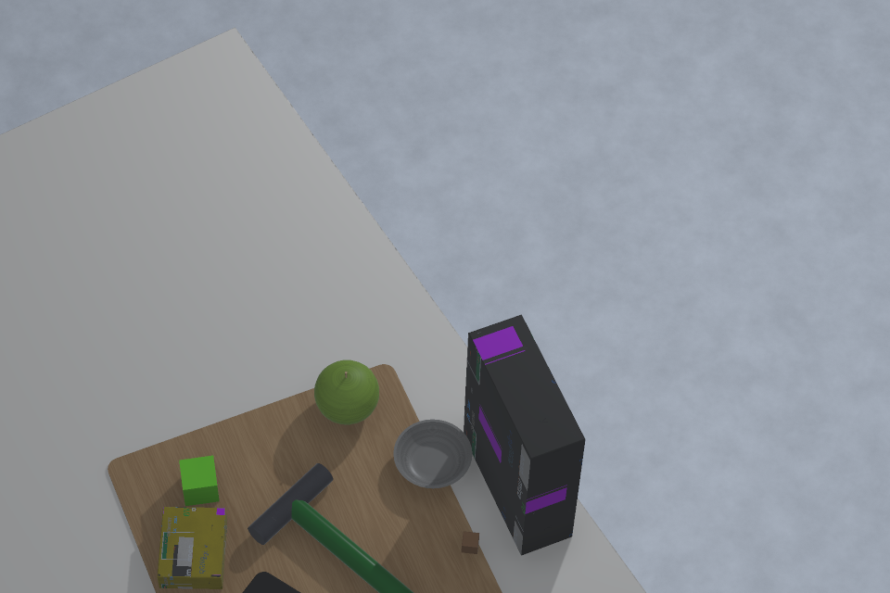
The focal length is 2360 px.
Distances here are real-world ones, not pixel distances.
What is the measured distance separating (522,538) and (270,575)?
282 mm

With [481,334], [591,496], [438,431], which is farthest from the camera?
[591,496]

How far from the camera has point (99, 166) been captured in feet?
9.574

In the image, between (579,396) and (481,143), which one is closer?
(579,396)

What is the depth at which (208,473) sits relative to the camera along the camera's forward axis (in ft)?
8.666

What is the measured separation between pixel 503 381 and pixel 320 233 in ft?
1.508

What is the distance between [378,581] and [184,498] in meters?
0.242

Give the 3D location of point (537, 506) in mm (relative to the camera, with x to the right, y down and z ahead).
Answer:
(100, 227, 2549)

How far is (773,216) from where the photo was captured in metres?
3.975

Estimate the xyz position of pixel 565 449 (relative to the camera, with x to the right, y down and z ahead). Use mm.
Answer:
(126, 160, 2465)

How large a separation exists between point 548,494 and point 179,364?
499 mm

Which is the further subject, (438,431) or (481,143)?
(481,143)

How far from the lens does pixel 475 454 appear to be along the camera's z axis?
2.694 m

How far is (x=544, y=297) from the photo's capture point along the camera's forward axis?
3.879m

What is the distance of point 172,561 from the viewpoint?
2592 millimetres

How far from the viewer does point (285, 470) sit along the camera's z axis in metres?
2.689

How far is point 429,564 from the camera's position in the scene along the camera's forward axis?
8.622 feet
